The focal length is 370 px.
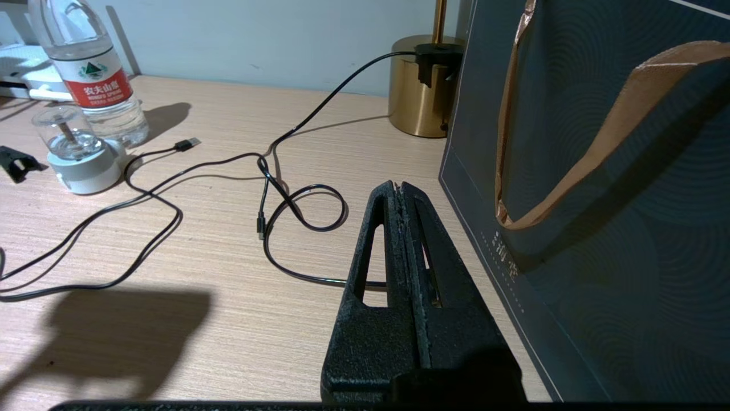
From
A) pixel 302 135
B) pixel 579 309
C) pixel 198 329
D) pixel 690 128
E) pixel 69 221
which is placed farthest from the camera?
pixel 302 135

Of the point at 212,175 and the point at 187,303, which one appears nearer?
the point at 187,303

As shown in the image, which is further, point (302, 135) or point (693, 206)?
point (302, 135)

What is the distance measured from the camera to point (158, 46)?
61.2 centimetres

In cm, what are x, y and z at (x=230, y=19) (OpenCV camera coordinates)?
(-20.8, -28.9, 56.4)

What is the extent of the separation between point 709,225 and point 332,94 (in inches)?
20.65

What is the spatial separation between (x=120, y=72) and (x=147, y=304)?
30.1 cm

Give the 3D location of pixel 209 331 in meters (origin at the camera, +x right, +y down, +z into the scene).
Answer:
(-0.127, 0.102, 0.300)

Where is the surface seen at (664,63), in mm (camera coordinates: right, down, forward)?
(107, -51, 129)

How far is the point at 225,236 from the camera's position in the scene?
1.244ft

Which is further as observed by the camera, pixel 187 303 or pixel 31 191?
pixel 31 191

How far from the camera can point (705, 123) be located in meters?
0.145

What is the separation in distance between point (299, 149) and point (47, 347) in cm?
32.2

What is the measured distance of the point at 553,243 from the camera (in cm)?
25.1

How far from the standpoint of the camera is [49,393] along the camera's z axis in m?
0.263

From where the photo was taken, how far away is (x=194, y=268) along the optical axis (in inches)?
13.68

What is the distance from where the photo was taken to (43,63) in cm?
58.9

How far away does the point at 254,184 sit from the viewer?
43.9cm

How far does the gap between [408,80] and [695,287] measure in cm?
39.4

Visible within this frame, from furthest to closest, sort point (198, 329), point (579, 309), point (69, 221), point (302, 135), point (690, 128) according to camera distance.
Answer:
point (302, 135), point (69, 221), point (198, 329), point (579, 309), point (690, 128)

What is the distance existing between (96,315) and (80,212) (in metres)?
0.151

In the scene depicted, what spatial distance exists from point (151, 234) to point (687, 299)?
0.424 m

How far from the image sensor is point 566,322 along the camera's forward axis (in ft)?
0.811
